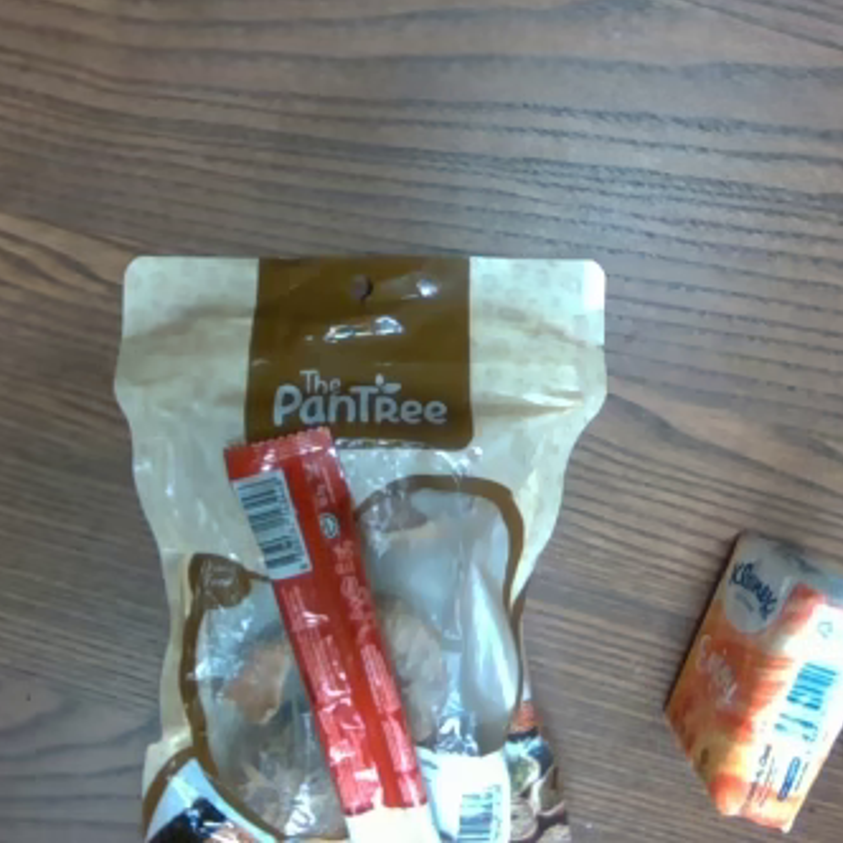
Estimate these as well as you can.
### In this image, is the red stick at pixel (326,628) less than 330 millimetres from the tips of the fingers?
yes

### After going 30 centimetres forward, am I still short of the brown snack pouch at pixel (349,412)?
no

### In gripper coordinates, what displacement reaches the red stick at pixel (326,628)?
The hand-frame displacement from the fingertips to the red stick at pixel (326,628) is 2.3 centimetres left, 10.6 centimetres down and 12.4 centimetres forward.

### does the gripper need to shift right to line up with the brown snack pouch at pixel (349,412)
no

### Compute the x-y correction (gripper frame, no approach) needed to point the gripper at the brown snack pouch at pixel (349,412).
You'd move 1.6 centimetres left and 4.6 centimetres down.

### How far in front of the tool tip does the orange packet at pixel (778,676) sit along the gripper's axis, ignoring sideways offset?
Around 10.9 centimetres forward.

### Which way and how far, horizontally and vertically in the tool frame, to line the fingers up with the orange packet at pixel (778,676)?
Move the gripper 11.1 centimetres right and 11.1 centimetres down.

